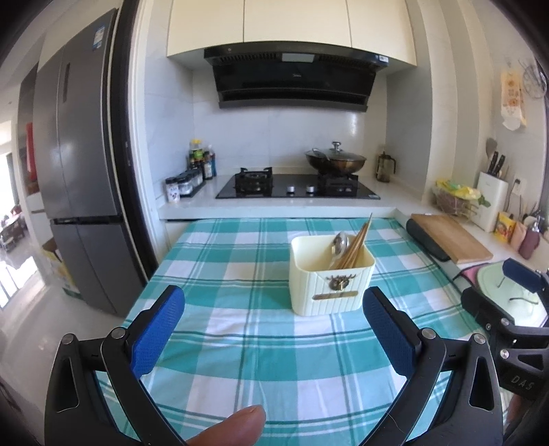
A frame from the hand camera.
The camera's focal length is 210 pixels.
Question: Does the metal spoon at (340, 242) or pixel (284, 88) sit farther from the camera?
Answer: Pixel (284, 88).

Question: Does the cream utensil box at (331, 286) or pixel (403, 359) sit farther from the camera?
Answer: The cream utensil box at (331, 286).

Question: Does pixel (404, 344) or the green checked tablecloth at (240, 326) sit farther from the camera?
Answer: The green checked tablecloth at (240, 326).

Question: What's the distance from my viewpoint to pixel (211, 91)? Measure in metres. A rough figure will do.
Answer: 1.08 metres.

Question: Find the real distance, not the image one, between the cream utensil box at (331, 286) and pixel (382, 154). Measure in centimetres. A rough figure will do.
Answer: 110 centimetres.

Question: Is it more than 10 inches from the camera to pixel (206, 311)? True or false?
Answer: True.

